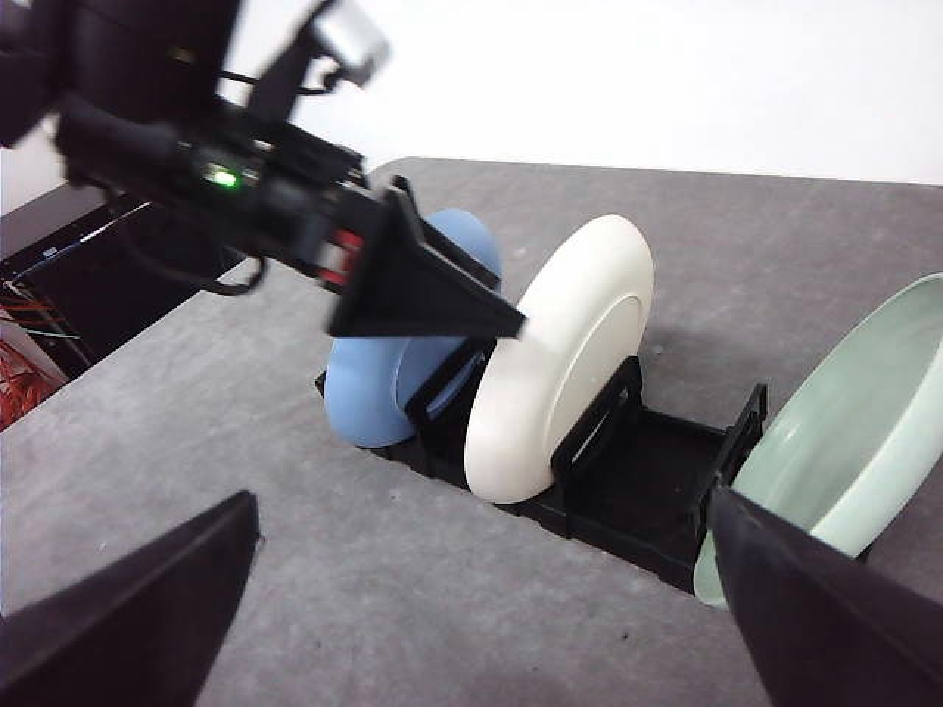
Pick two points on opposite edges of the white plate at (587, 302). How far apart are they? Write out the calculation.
Actual size ≈ 18.4 cm
Edge pixels: (472, 491), (639, 231)
Size in the image = √((639 - 472)² + (491 - 231)²) = 309 px
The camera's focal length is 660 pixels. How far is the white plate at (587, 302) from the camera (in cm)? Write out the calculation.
Depth = focal length × actual size / size in the image = 660 × 18.4 / 309 = 39.3 cm
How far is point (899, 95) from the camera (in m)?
0.604
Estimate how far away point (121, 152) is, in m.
0.281
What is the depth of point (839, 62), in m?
0.618
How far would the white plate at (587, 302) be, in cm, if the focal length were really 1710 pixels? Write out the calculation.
Depth = focal length × actual size / size in the image = 1710 × 18.4 / 309 = 101.8 cm
